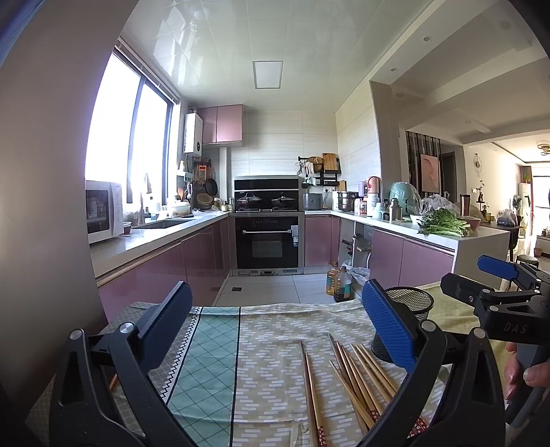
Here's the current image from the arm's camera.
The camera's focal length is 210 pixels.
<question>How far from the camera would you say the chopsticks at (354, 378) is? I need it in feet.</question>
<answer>0.7 ft.</answer>
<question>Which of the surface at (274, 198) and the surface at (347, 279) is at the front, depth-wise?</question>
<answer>The surface at (347, 279).</answer>
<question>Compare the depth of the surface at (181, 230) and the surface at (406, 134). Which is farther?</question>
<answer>The surface at (406, 134).</answer>
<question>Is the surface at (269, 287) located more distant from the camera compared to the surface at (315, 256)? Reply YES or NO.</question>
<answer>NO.</answer>
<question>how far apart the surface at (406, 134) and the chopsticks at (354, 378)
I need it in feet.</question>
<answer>13.0 ft.</answer>
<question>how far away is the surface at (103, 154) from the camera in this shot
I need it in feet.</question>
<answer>3.5 ft.</answer>
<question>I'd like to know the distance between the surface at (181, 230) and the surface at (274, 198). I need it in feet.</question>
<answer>5.7 ft.</answer>
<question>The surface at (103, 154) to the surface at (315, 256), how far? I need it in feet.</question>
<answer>8.0 ft.</answer>
